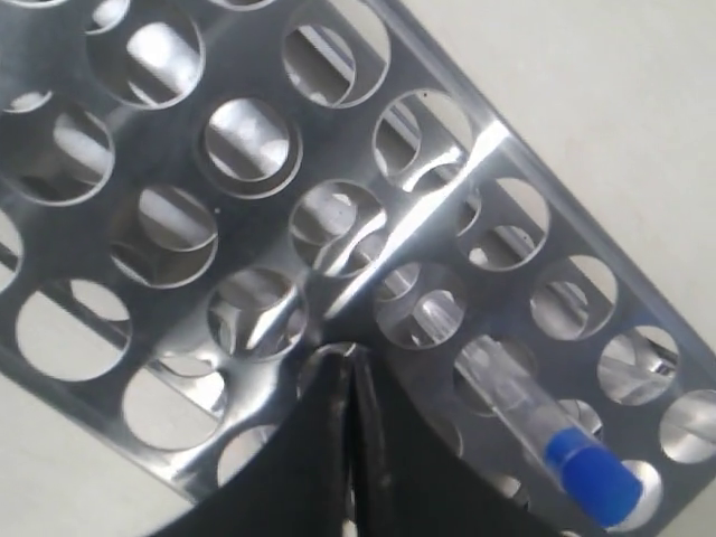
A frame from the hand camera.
depth to point (703, 103) (metres): 0.225
camera range to point (21, 279) (metres): 0.109
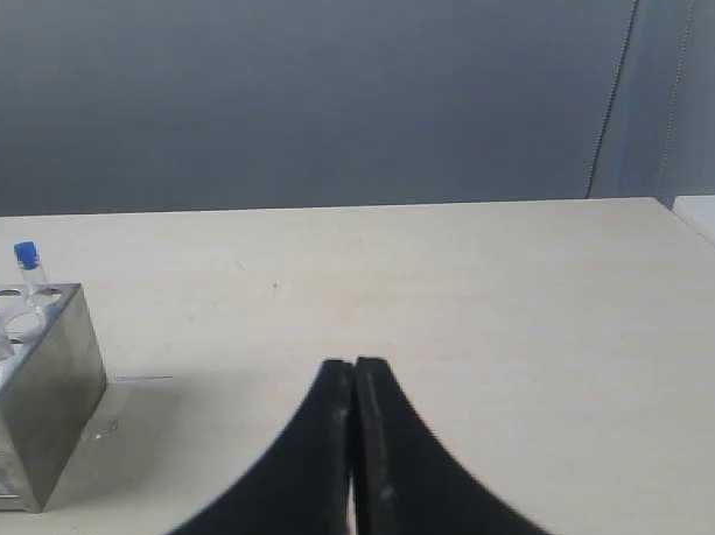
depth to point (288, 377) (metres): 0.432
camera range to point (600, 419) (metres): 0.394
